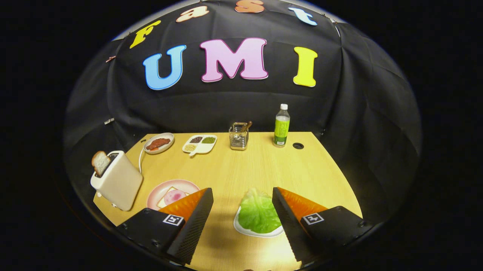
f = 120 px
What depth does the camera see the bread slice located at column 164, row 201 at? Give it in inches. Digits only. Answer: 10.5
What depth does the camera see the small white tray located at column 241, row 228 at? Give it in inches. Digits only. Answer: 8.7
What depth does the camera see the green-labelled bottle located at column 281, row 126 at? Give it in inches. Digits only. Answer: 19.5
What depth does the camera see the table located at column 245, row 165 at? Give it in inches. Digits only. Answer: 18.1
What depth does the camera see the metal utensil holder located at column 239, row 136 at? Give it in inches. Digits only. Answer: 20.7
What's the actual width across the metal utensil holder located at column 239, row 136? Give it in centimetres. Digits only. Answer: 8.5
